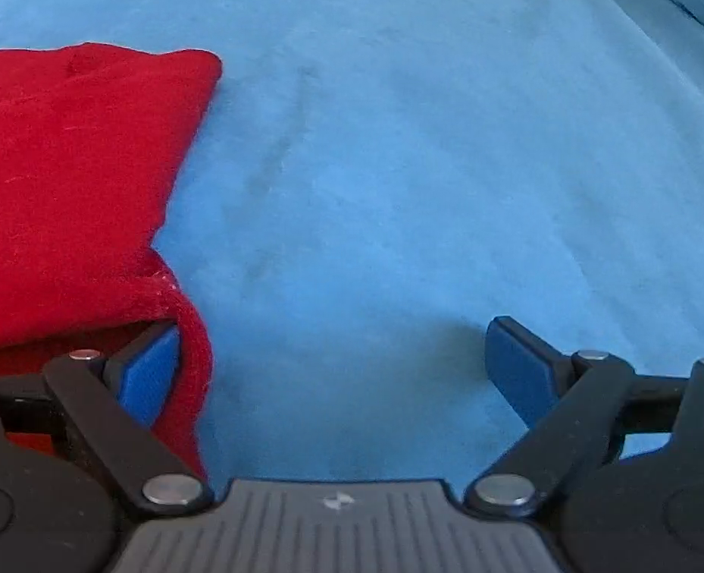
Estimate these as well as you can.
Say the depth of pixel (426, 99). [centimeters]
20.1
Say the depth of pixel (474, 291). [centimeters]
14.5
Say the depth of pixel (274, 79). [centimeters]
21.5
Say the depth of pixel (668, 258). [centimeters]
14.8
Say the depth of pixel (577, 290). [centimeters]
14.3
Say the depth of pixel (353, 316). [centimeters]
14.2
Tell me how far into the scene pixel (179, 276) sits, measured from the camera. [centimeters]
15.0
